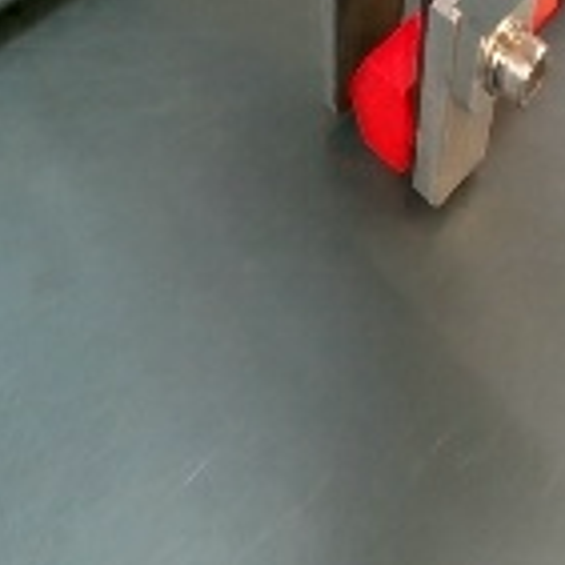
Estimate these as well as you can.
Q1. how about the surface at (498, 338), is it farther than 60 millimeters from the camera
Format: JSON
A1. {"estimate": true}

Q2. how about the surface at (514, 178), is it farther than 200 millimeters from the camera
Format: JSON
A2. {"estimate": false}

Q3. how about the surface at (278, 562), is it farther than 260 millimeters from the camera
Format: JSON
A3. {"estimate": false}

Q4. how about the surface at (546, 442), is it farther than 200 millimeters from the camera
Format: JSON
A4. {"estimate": false}

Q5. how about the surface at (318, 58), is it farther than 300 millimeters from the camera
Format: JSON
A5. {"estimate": false}

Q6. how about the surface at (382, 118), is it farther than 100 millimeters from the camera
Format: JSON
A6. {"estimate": true}

